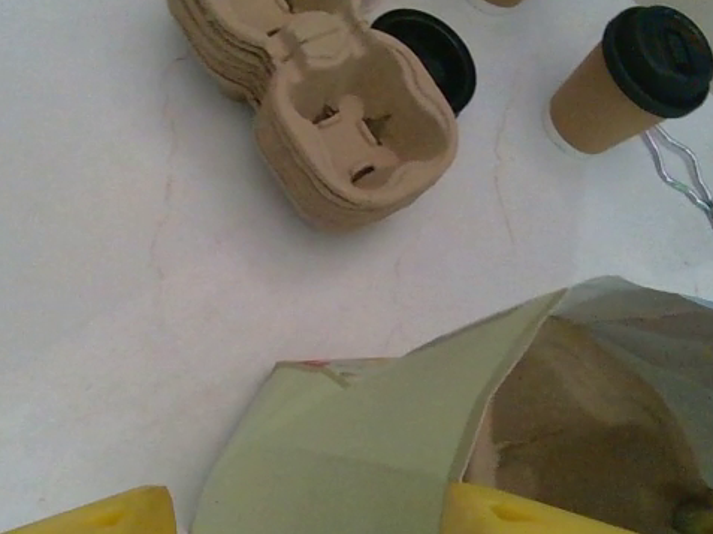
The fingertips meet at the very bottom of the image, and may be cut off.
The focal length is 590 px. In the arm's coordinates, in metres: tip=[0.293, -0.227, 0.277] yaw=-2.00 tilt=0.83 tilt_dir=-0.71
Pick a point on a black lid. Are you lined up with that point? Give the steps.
Black lid: at (659, 59)
Where the gripper would land, going straight down: (172, 507)
Error right in the image ≈ 0.304 m
Error up in the image ≈ 0.287 m
Image right, in the arm's axes = (cos(yaw), sin(yaw)) = (cos(-2.00), sin(-2.00)) = (-0.416, -0.909)
Image up, in the arm's axes = (-sin(yaw), cos(yaw)) = (0.909, -0.416)
Move = error right * image right + error up * image up = 0.304 * (-0.416, -0.909) + 0.287 * (0.909, -0.416) = (0.134, -0.396) m
Target = tip + move = (0.293, -0.227) + (0.134, -0.396) = (0.427, -0.623) m
Distance to move = sqrt(0.134^2 + (-0.396)^2) = 0.418 m
Lined up (within 0.02 m)? 0.418 >= 0.02, so no
